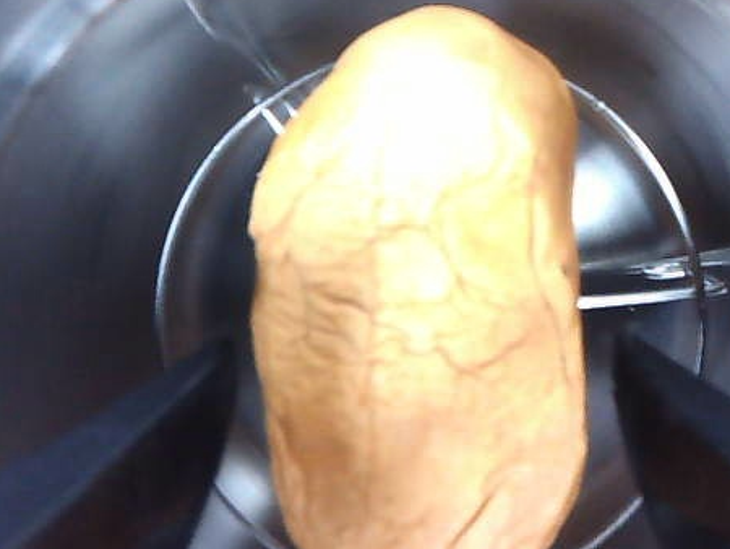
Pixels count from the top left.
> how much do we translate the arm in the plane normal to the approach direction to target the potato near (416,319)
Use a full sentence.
Lining the jaws up with the potato near (416,319) requires a translation of 2 mm left and 22 mm up.
